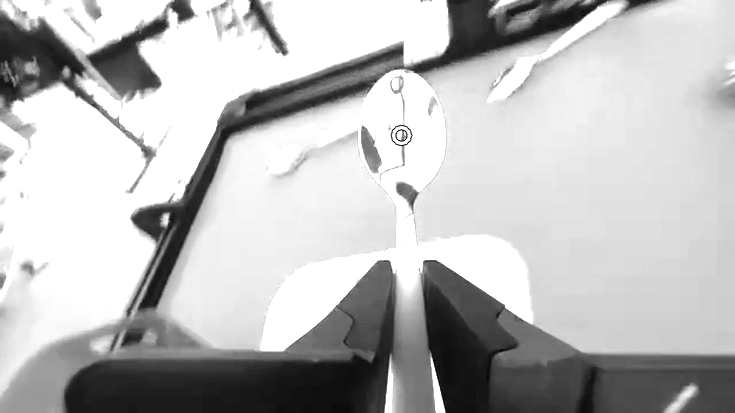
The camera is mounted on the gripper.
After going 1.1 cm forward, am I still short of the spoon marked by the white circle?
yep

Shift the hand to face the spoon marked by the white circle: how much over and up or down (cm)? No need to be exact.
left 0 cm, up 4 cm

